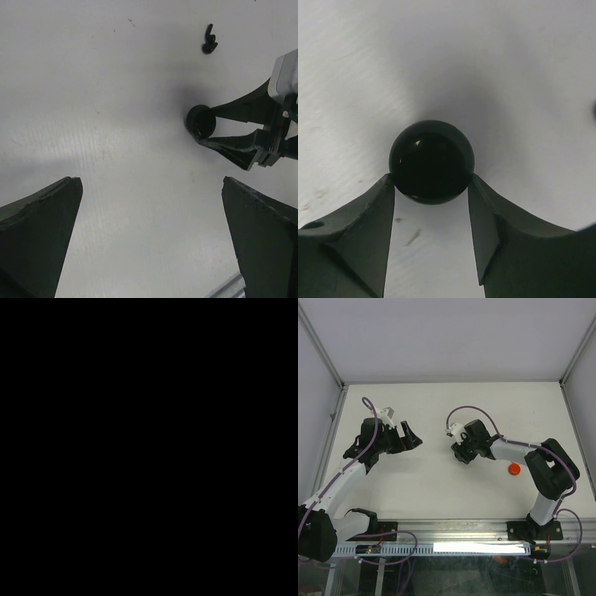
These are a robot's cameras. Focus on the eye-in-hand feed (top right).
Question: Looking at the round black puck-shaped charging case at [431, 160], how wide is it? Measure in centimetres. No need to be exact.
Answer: 5

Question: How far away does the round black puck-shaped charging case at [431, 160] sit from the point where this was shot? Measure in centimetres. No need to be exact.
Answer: 13

